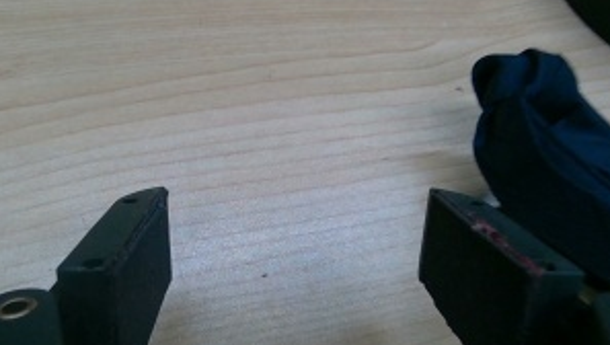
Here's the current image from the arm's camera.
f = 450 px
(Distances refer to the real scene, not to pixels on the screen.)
The direct distance between point 368,179 and point 208,247 works out to 5 centimeters.
The camera sees point 208,247 at a depth of 12 centimeters.
The range from the camera to point 302,220 is 13 centimeters.
Comparing point 368,179 with point 604,307, the nearer to the camera is point 604,307.
Point 424,120 and point 103,261 differ in depth, and the closer of them is point 103,261.
The camera depth at point 165,319 is 11 centimeters.
